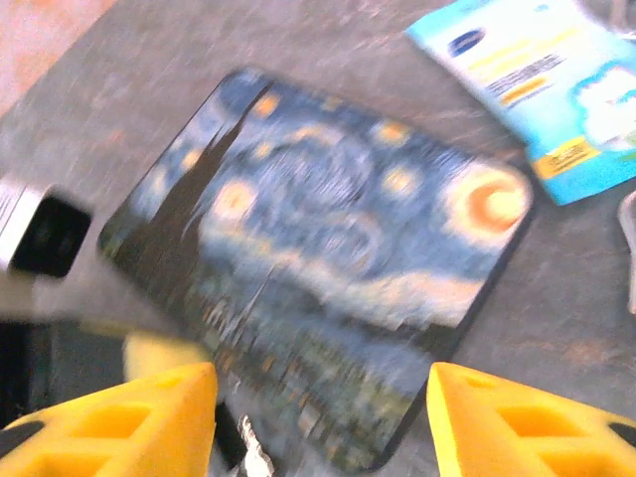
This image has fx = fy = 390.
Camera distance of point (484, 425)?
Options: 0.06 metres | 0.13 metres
0.06 metres

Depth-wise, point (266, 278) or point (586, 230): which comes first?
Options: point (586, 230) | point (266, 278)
point (266, 278)

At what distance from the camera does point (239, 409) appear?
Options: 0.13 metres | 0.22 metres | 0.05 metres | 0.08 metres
0.22 metres

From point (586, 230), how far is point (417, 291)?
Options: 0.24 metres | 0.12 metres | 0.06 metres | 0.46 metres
0.12 metres

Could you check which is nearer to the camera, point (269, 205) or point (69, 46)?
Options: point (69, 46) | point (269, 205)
point (269, 205)

